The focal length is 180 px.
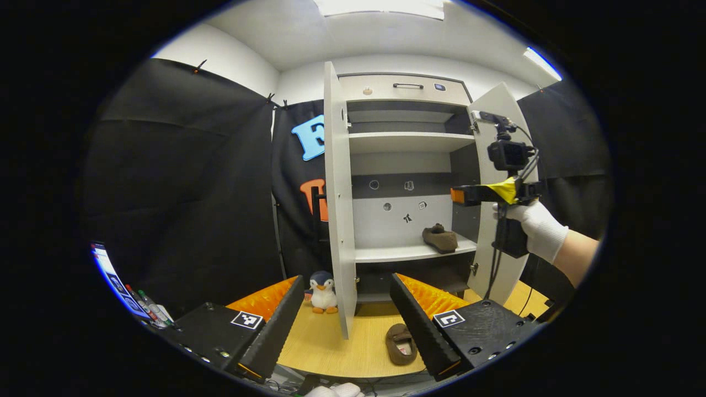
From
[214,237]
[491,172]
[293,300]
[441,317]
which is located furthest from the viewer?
[214,237]

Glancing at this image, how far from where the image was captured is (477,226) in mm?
566

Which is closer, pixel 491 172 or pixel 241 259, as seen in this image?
pixel 491 172

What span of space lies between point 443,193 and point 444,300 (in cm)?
84.7

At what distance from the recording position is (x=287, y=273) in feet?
4.260

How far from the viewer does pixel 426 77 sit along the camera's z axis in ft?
1.705

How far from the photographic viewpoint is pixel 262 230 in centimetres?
109.3

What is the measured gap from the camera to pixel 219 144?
0.727 m

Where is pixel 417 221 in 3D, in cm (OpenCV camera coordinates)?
(33.0, 11.7, 83.8)

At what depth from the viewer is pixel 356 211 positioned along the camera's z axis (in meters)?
0.851

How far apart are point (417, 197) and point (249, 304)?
2.788 ft

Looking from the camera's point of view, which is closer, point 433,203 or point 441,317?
point 441,317

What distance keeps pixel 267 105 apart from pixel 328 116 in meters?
1.144

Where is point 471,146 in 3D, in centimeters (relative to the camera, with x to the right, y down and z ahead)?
(48.7, -25.2, 56.6)

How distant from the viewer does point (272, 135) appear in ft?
3.856

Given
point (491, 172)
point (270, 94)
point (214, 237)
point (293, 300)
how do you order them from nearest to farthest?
1. point (293, 300)
2. point (491, 172)
3. point (214, 237)
4. point (270, 94)

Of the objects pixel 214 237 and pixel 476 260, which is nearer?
pixel 476 260

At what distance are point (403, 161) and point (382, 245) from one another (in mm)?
468

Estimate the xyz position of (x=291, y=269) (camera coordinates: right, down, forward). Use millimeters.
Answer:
(-501, 642, 1295)

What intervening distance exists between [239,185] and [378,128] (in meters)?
0.876

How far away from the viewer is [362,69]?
1.480 metres

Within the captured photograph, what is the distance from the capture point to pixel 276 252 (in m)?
1.204

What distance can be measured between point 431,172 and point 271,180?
3.490ft
